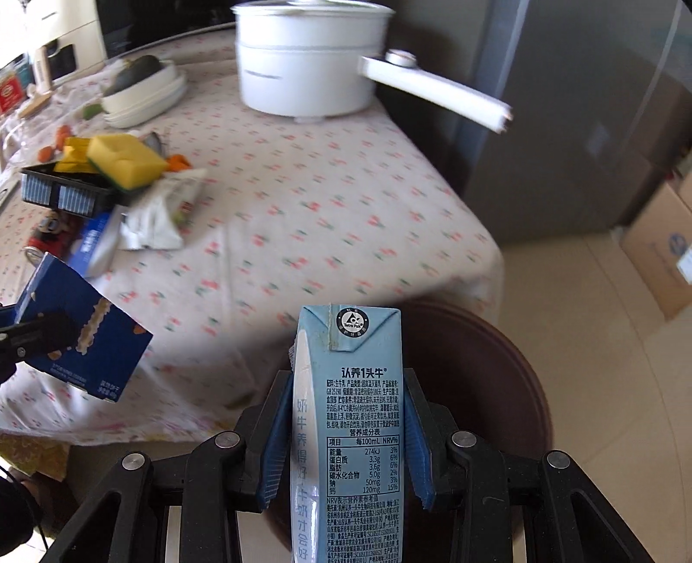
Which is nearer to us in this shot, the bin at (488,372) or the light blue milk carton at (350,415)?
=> light blue milk carton
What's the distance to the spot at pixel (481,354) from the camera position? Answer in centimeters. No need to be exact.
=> 26
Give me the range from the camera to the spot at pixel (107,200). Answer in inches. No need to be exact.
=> 9
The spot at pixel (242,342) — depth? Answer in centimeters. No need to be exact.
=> 22
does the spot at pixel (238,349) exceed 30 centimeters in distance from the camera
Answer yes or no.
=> no
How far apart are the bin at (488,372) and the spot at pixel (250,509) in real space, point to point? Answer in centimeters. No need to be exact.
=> 25
